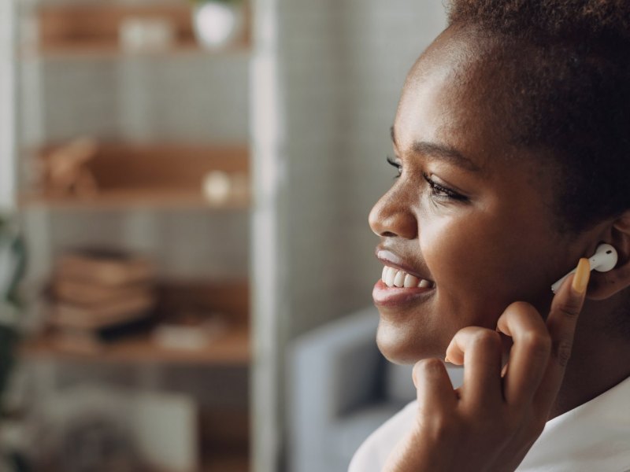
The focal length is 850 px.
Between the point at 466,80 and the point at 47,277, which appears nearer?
the point at 466,80

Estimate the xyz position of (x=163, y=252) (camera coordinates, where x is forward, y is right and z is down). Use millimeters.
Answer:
(3332, -595, 66)

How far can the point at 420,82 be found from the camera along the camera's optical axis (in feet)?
2.26

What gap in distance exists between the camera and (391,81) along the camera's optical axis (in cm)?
362

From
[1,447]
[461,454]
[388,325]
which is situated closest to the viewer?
[461,454]

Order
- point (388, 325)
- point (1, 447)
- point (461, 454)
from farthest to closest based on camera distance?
point (1, 447) → point (388, 325) → point (461, 454)

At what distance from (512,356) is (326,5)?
3.16 metres

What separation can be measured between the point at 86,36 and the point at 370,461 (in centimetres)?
263

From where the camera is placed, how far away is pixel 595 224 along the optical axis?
0.66 metres

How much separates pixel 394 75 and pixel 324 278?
92 centimetres

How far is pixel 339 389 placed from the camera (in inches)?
114

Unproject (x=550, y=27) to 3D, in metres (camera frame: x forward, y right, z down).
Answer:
(0.63, 0.18, -0.16)

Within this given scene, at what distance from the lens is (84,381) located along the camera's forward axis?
11.3ft

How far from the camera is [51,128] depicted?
10.7 feet

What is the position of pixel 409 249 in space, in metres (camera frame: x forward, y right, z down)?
(0.70, 0.08, 0.01)

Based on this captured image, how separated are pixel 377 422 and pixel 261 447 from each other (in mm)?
428

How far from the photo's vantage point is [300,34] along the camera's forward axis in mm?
3496

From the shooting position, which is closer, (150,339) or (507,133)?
(507,133)

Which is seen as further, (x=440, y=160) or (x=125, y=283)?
(x=125, y=283)

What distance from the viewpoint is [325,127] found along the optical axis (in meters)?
3.64

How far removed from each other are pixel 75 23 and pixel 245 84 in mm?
669

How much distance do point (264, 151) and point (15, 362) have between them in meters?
1.04

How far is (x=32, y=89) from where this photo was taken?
323 cm
